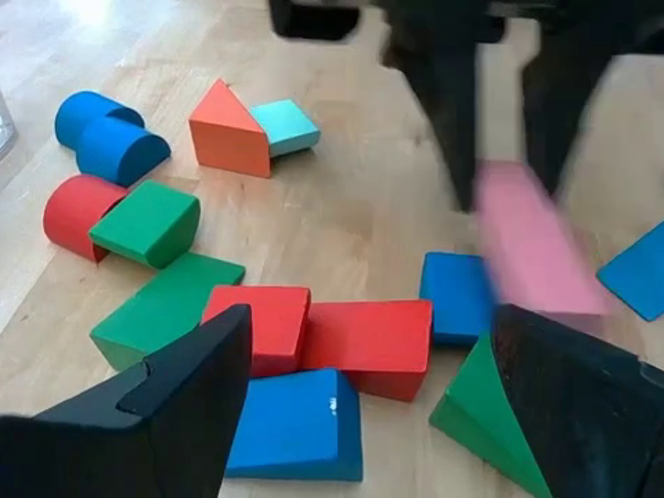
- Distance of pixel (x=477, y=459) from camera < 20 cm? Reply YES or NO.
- YES
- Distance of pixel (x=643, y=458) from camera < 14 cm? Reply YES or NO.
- YES
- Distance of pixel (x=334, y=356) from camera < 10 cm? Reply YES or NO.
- NO
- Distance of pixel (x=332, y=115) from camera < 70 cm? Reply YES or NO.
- YES
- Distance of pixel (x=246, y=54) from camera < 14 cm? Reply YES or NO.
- NO
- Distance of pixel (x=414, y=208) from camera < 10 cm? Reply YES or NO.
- NO
